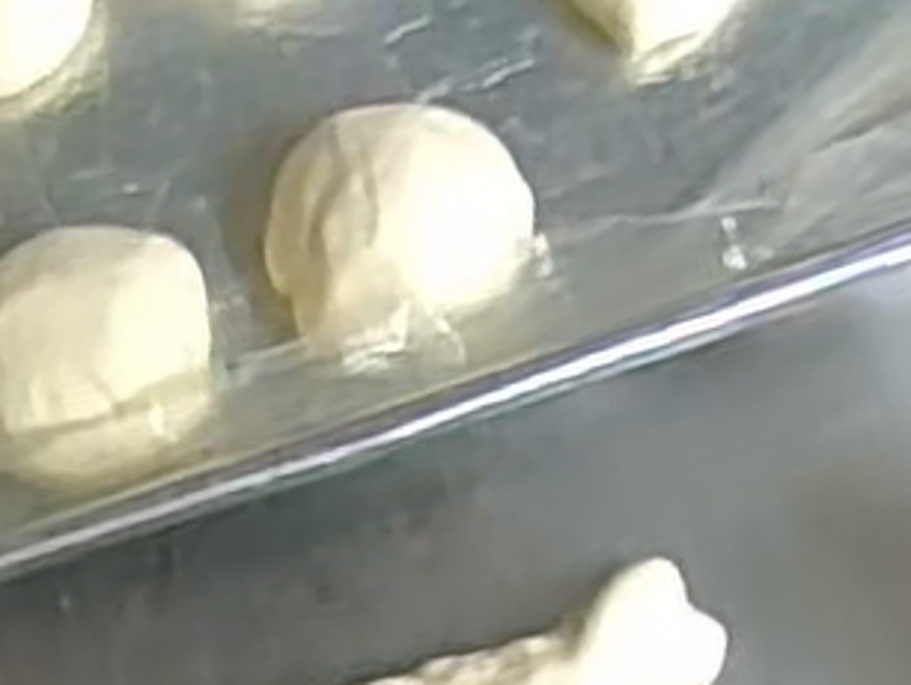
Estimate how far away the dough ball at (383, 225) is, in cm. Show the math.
Edges: (264, 225), (536, 225)
True span ~ 7.7 cm
Span in pixels = 536 - 264 = 272 px
Focal length ~ 1980 px
Depth = focal length * true span / span in pixels = 1980 * 7.7 / 272 = 56.1 cm
